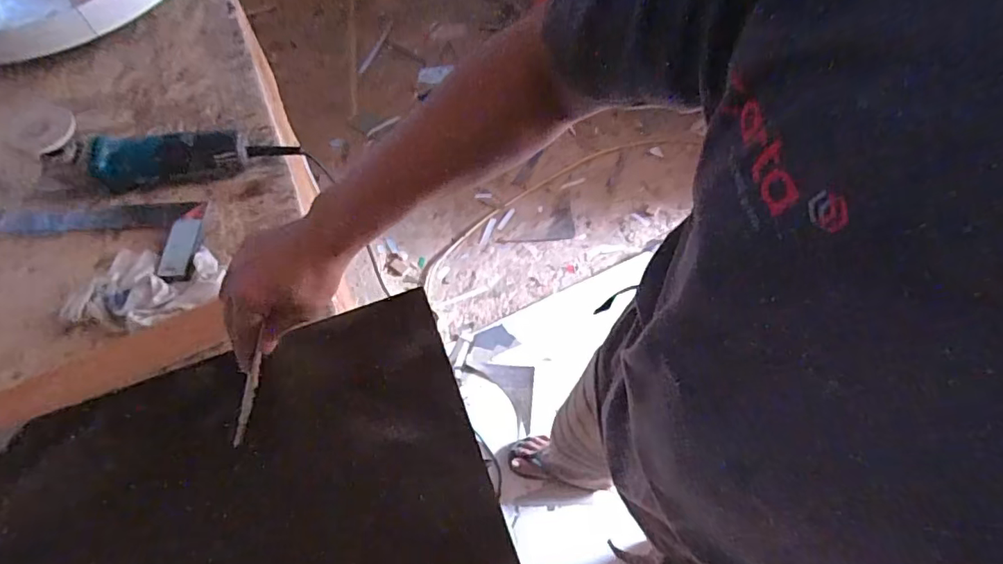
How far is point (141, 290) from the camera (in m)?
0.652
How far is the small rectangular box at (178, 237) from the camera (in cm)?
70.2
